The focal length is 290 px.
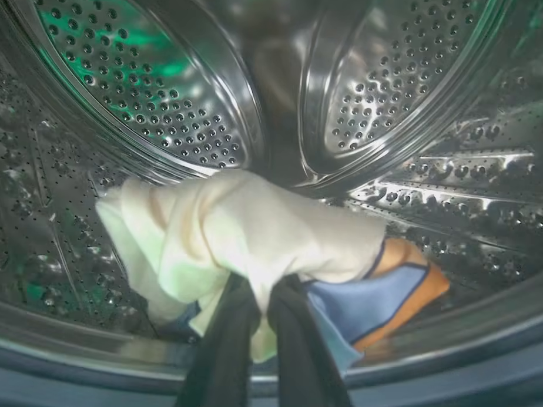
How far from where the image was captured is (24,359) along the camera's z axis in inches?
5.01

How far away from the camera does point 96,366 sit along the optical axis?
0.14m

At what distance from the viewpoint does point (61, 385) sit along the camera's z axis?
0.13 meters

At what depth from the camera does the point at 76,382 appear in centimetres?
13.8

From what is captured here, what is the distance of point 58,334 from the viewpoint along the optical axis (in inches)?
5.87

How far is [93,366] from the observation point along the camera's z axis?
144 millimetres
